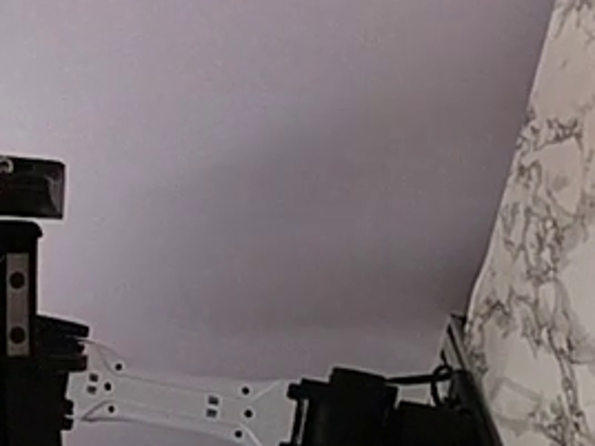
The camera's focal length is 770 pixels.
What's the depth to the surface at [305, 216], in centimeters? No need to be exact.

79 centimeters

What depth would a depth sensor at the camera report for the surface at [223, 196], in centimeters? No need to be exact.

79 centimeters

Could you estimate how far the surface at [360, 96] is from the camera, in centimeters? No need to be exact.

76 centimeters

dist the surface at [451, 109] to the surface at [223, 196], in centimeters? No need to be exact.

25 centimeters

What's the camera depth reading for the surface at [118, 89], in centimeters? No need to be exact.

77 centimeters

